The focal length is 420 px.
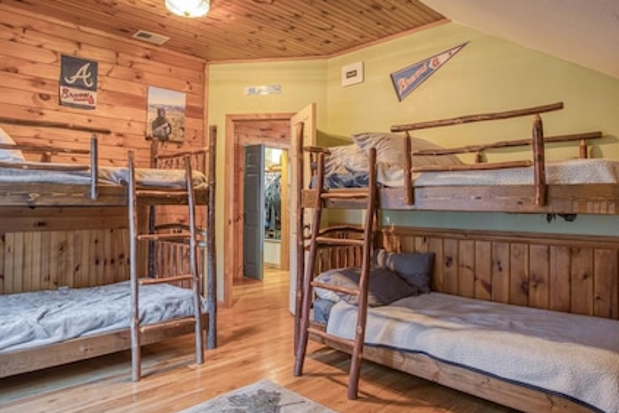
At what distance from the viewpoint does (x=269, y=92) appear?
473 centimetres

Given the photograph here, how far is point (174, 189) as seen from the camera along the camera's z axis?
3.18m

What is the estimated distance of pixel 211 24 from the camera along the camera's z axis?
12.5 feet

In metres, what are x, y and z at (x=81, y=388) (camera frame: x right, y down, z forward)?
(-1.45, 1.16, 2.58)

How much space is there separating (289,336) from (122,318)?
1.44m

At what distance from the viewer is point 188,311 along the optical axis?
127 inches

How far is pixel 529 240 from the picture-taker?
10.6 ft

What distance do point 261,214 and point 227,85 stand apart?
2.49 meters

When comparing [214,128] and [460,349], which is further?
[214,128]

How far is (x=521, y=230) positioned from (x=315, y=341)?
178 cm

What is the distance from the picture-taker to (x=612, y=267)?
2.89 m

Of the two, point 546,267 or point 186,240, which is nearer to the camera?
point 546,267

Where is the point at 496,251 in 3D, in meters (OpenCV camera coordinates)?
(1.44, 0.35, 3.37)

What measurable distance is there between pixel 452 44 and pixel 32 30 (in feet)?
11.7

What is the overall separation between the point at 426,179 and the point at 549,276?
4.48 ft

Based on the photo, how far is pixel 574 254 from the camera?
9.97ft

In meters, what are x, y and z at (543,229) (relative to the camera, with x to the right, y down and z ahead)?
(1.71, 0.17, 3.22)

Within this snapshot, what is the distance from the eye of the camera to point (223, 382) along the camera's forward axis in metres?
2.71

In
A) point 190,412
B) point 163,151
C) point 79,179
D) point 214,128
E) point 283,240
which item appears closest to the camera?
point 190,412

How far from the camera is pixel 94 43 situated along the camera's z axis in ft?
12.6

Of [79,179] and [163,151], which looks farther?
[163,151]

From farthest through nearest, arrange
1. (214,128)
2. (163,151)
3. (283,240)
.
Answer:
(283,240) → (163,151) → (214,128)

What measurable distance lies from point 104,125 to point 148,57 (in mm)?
843
